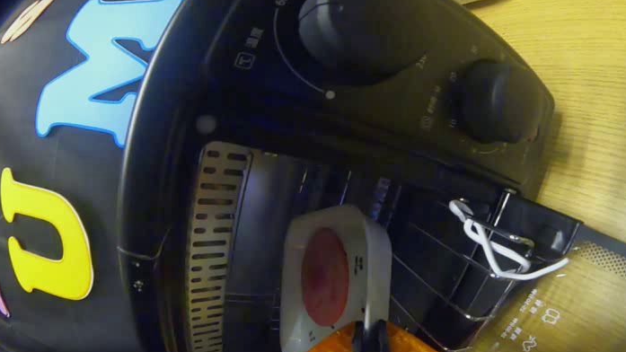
**Question:** Which is at a greater distance from the camera, the point at (381, 345) or the point at (226, 127)?
**Answer:** point at (381, 345)

**Question:** i need the depth for the point at (493, 6)
I need it in centimeters. Just the number.
**Answer:** 19.9

**Question:** Does the camera see the point at (557, 124) at a greater distance than the point at (186, 201)?
**Answer:** yes

**Question:** Which is farther from the spot the photo was taken from, the point at (545, 54) or the point at (397, 14)?
**Answer:** point at (545, 54)

